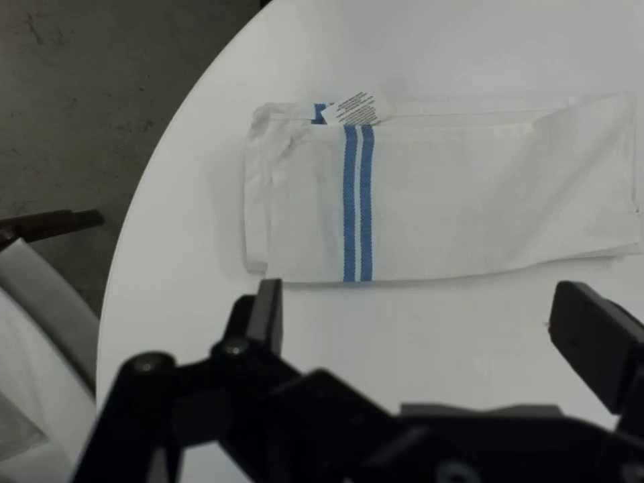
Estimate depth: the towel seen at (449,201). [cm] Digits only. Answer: 43.6
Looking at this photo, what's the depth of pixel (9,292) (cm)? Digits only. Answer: 68.7
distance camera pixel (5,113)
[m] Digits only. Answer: 1.111
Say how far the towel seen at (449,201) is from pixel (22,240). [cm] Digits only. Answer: 59.2
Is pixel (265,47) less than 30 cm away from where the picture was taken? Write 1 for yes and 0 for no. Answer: 0
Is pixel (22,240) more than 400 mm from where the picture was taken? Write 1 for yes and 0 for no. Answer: 1
